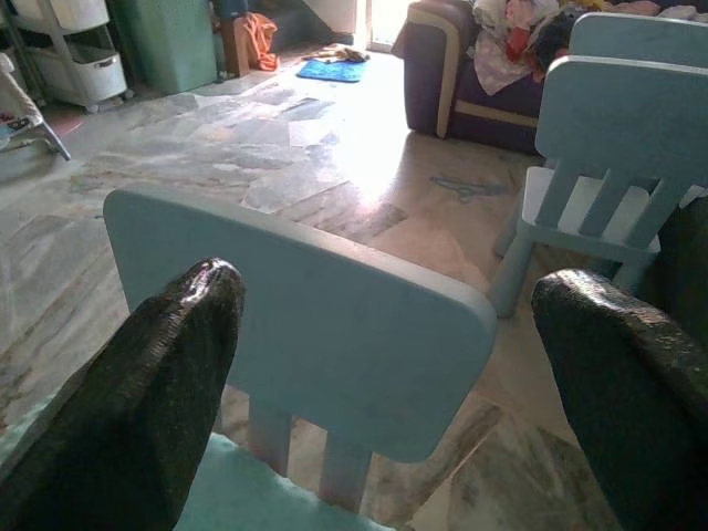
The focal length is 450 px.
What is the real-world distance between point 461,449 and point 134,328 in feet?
3.101

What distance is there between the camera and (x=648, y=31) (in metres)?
0.995

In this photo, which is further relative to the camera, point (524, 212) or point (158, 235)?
point (524, 212)

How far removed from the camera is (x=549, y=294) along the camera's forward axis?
0.314ft

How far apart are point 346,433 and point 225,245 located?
0.203 meters

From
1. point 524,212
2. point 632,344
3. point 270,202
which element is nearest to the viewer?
point 632,344

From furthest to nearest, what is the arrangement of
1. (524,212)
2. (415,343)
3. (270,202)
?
(270,202) → (524,212) → (415,343)

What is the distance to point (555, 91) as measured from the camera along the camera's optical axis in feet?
2.609

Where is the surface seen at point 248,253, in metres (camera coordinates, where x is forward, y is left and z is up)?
(0.373, 0.088, 0.006)

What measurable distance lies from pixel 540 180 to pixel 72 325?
3.971 feet

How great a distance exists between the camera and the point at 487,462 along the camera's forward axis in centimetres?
88.5

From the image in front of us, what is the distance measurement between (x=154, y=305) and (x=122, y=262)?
16.52 inches

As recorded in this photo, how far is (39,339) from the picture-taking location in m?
1.068

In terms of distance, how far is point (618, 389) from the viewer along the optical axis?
7.2 cm

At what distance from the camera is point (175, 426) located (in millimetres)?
68

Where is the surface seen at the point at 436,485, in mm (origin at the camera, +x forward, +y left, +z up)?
(853, -153, -424)

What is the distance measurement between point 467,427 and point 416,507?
19.5 centimetres

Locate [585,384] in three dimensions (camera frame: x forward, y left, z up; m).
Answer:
(0.082, -0.042, -0.022)

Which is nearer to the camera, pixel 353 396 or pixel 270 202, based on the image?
pixel 353 396

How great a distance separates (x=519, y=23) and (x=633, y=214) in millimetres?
969

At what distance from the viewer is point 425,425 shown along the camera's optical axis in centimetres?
37.2

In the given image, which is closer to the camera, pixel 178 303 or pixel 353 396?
pixel 178 303

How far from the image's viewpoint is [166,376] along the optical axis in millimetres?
64
